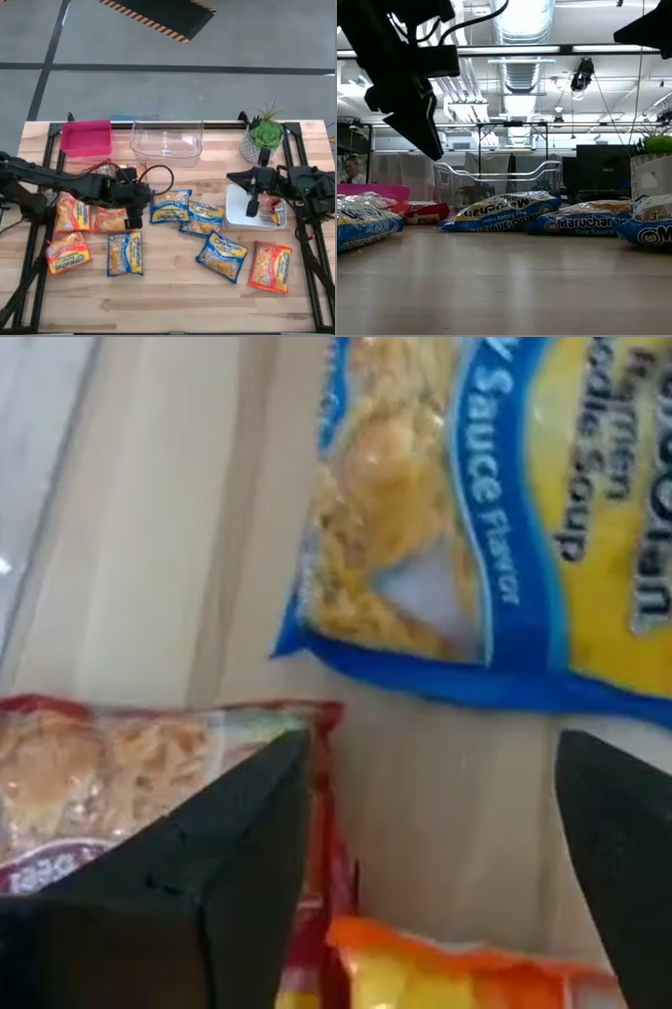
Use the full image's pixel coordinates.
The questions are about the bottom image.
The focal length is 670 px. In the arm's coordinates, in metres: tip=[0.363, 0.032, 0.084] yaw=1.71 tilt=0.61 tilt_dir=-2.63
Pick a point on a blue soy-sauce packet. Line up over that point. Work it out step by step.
Blue soy-sauce packet: pixel (538, 491)
Spot straight below the gripper: (486, 771)
Error right in the picture ≈ 0.018 m
Error up in the picture ≈ 0.067 m
Picture right, in the arm's axes = (cos(yaw), sin(yaw)) = (cos(1.71), sin(1.71)) = (-0.139, 0.990)
Picture up, in the arm's axes = (-sin(yaw), cos(yaw)) = (-0.990, -0.139)
Move = error right * picture right + error up * picture up = 0.018 * (-0.139, 0.990) + 0.067 * (-0.990, -0.139) = (-0.069, 0.009) m
Goal = tip + move = (0.363, 0.032) + (-0.069, 0.009) = (0.294, 0.041) m
Length of the move = sqrt((-0.069)^2 + 0.009^2) = 0.070 m
Lined up to begin with (within 0.02 m)? 0.070 >= 0.02, so no
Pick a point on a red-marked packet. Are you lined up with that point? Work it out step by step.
Red-marked packet: pixel (100, 780)
Spot straight below the gripper: (486, 771)
Error right in the picture ≈ -0.107 m
Error up in the picture ≈ -0.002 m
Picture right, in the arm's axes = (cos(yaw), sin(yaw)) = (cos(1.71), sin(1.71)) = (-0.139, 0.990)
Picture up, in the arm's axes = (-sin(yaw), cos(yaw)) = (-0.990, -0.139)
Move = error right * picture right + error up * picture up = -0.107 * (-0.139, 0.990) + (-0.002) * (-0.990, -0.139) = (0.017, -0.106) m
Goal = tip + move = (0.363, 0.032) + (0.017, -0.106) = (0.380, -0.074) m
Length of the move = sqrt(0.017^2 + (-0.106)^2) = 0.107 m
Lined up (within 0.02 m)? 0.107 >= 0.02, so no
